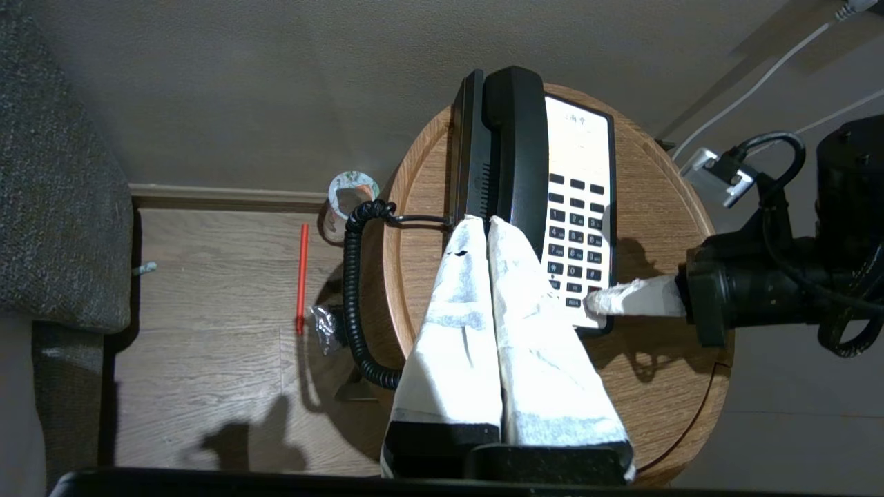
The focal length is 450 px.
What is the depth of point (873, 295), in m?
0.249
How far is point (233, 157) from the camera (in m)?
0.736
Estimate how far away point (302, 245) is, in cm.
96.4
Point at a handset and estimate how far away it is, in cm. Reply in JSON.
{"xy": [514, 116], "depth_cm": 34.3}
